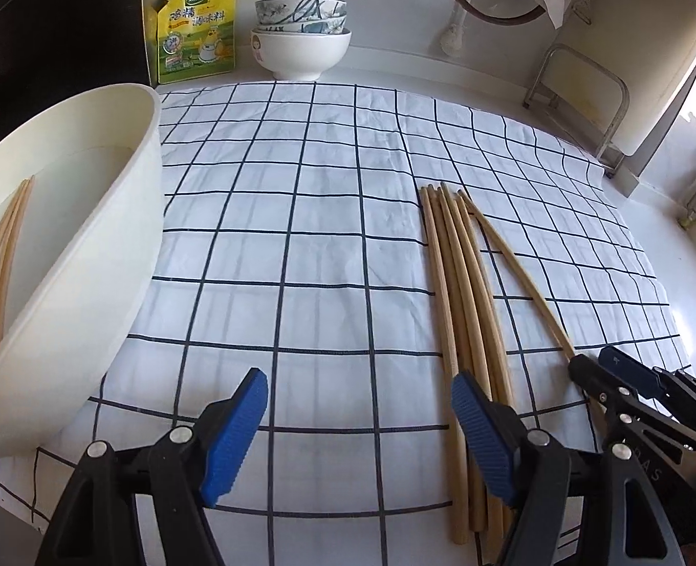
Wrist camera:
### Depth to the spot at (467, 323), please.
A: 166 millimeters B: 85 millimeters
A: 166 millimeters

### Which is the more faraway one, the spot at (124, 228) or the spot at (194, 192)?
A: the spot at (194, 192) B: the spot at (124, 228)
A: the spot at (194, 192)

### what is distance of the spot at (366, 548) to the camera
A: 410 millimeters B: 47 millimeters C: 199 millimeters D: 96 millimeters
D: 96 millimeters

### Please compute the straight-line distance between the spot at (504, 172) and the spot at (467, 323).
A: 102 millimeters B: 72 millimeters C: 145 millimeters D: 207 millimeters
D: 207 millimeters

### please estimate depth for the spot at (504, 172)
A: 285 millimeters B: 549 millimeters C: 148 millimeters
A: 285 millimeters

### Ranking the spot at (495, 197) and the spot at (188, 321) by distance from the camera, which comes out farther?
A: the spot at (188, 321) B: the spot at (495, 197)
B: the spot at (495, 197)

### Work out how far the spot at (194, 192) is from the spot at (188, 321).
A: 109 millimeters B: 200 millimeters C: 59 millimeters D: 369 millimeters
A: 109 millimeters

